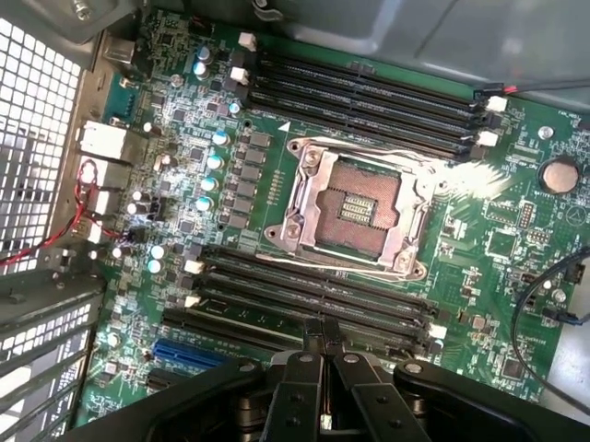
What's the depth to the socket at 355,207? I need it in metres. Just the number.
Answer: 0.223
depth check: the spot at 26,368 beyond the spot at 287,103? Answer yes or no.
Answer: no
I'd like the distance from the camera to the spot at 406,323. I need it in metres. Just the number.
Answer: 0.220
How far is the socket at 355,207 away from the spot at 406,323? I need it in metres. Just the number.
Answer: 0.077
Give the depth of the spot at 535,100 relative to the camera. I need it in metres. Just the number.
Answer: 0.215
Depth estimate for the spot at 361,220, please. I need it in metres. Just the number.
Answer: 0.223
The spot at 381,297 is less than 0.29 metres from camera, true? Answer yes or no.
Answer: yes
